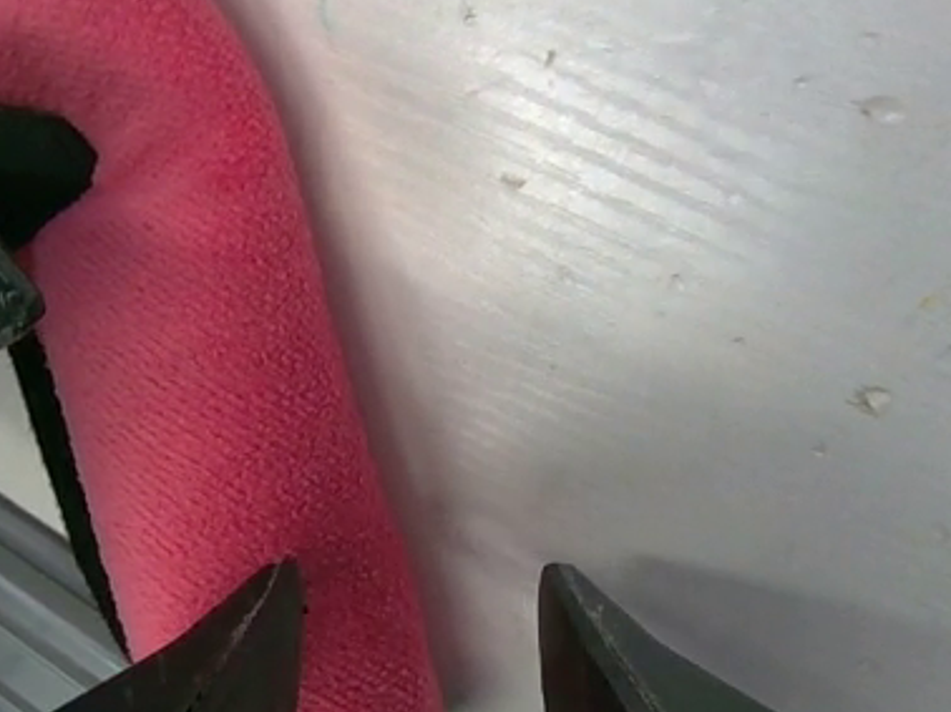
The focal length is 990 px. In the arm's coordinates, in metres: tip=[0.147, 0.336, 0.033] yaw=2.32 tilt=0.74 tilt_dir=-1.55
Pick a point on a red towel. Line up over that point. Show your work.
Red towel: at (210, 421)
Going straight down, the gripper lands at: (503, 525)
Error right in the image ≈ -0.035 m
Error up in the image ≈ 0.021 m
Image right, in the arm's axes = (cos(yaw), sin(yaw)) = (cos(2.32), sin(2.32)) = (-0.681, 0.732)
Image up, in the arm's axes = (-sin(yaw), cos(yaw)) = (-0.732, -0.681)
Move = error right · image right + error up · image up = -0.035 · (-0.681, 0.732) + 0.021 · (-0.732, -0.681) = (0.008, -0.040) m
Goal = tip + move = (0.147, 0.336) + (0.008, -0.040) = (0.155, 0.296) m
Length of the move = √(0.008² + (-0.040)²) = 0.041 m
Lined up before moving (within 0.02 m)? 0.041 ≥ 0.02, so no
